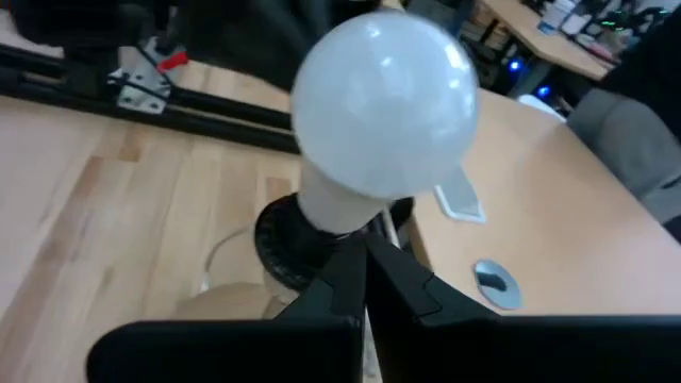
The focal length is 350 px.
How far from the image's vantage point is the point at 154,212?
359 millimetres

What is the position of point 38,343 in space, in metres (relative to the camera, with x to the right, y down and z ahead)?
(-0.222, 0.115, 0.253)

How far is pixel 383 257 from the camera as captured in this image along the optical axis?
8.4 centimetres

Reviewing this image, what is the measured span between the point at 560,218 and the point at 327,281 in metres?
0.73

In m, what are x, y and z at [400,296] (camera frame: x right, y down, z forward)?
(0.012, 0.021, 0.067)

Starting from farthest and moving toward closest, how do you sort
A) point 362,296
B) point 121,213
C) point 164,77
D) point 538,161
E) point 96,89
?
point 538,161
point 164,77
point 96,89
point 121,213
point 362,296

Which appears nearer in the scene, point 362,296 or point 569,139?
point 362,296

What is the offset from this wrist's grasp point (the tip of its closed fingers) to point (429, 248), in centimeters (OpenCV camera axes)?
(11.2, 6.3, 35.7)

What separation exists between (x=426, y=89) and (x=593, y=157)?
3.679 ft

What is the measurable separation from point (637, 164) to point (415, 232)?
0.81 meters

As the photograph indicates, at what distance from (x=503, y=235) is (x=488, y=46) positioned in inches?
139.73

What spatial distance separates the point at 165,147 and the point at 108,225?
0.413 feet

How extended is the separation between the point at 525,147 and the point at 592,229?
246 millimetres

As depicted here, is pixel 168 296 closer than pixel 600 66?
Yes

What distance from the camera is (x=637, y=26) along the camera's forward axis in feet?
9.04

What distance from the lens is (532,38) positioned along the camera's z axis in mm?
2024

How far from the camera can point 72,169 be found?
0.36 m

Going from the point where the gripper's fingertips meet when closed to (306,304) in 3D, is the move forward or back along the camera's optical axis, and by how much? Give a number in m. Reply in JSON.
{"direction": "back", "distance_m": 0.047}

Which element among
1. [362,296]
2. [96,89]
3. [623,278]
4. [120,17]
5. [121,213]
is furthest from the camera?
[623,278]

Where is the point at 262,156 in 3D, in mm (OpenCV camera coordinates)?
(-105, -42, 476)

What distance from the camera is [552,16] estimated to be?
7.143 ft

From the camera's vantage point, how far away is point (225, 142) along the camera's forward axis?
469mm

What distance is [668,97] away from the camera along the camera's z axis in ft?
2.79

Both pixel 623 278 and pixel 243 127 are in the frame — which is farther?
pixel 623 278

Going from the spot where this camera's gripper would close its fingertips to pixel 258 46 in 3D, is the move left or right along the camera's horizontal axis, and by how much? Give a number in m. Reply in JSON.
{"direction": "left", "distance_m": 0.047}

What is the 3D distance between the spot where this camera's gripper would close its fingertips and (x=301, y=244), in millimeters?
53

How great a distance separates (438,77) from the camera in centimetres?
10.0
